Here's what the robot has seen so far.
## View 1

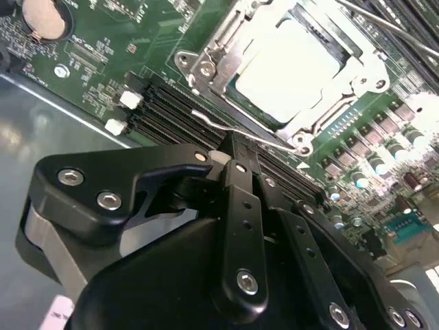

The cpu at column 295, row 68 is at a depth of 141 millimeters.
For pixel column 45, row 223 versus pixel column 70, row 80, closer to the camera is pixel column 45, row 223.
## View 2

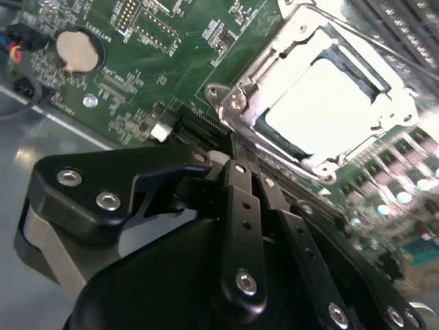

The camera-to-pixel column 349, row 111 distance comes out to 144 millimeters.
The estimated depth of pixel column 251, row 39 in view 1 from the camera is 135 millimeters.
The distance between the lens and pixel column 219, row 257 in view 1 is 71 millimeters.
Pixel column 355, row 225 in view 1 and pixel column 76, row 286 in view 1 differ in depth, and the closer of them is pixel column 76, row 286 in view 1.
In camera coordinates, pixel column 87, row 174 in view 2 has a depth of 77 millimeters.
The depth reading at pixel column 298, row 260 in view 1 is 80 millimeters.
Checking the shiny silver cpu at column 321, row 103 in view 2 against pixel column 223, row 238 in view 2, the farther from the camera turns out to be the shiny silver cpu at column 321, row 103 in view 2.
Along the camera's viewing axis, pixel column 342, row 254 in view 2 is 100 millimeters out.
